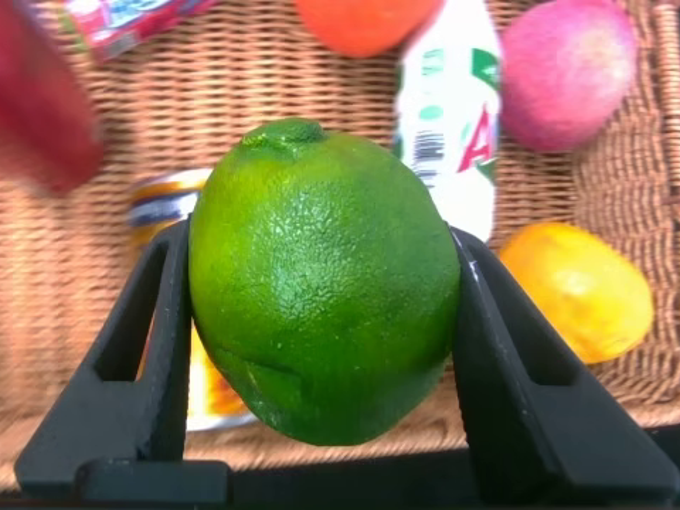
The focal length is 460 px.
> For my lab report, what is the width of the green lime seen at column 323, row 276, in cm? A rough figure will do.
Around 7 cm.
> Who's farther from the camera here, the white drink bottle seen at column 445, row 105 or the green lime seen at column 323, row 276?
The white drink bottle.
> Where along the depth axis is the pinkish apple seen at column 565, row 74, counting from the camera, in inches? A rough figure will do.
Around 8 in.
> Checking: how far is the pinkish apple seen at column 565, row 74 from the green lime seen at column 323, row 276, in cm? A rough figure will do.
Around 20 cm.
